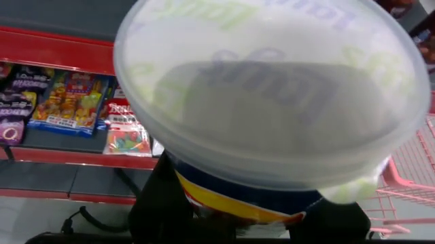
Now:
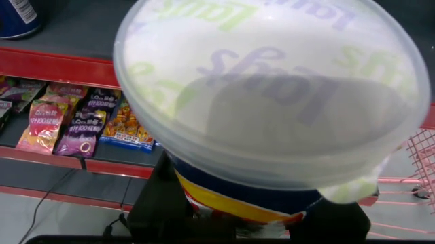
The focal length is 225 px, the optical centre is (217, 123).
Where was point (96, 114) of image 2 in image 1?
[23, 95]
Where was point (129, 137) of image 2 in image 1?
[65, 121]
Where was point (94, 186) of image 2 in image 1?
[34, 177]
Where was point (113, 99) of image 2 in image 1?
[45, 78]
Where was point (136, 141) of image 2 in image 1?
[74, 125]
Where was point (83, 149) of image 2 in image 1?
[7, 136]
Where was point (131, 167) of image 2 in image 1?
[69, 153]
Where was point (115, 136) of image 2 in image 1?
[47, 120]
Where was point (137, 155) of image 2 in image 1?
[75, 140]
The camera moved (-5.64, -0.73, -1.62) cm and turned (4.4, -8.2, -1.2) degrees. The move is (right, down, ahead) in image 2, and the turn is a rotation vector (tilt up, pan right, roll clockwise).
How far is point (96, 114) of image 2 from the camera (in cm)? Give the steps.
Same point in image 1: (23, 95)
Lens distortion: small
Corrected for the turn = (23, 95) rotated by (-4.4, 8.2, 1.2) degrees = (75, 111)
Disparity in x = 75 - 96 = -21 px
Pixels from centre = 75 - 217 = -142 px
Depth = (focal length * move right - pixels from centre * move ahead) / disparity = (225 * (-5.64) - (-142) * (-1.62)) / (-21) = (-1269 - 230.04) / (-21) = -1499.04 / (-21) = 71.4 cm
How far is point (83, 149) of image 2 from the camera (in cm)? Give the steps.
Same point in image 1: (7, 136)
Lens distortion: small
Corrected for the turn = (7, 136) rotated by (-4.4, 8.2, 1.2) degrees = (59, 147)
Disparity in x = 59 - 83 = -24 px
Pixels from centre = 59 - 217 = -158 px
Depth = (focal length * move right - pixels from centre * move ahead) / disparity = (225 * (-5.64) - (-158) * (-1.62)) / (-24) = (-1269 - 255.96) / (-24) = -1524.96 / (-24) = 63.5 cm
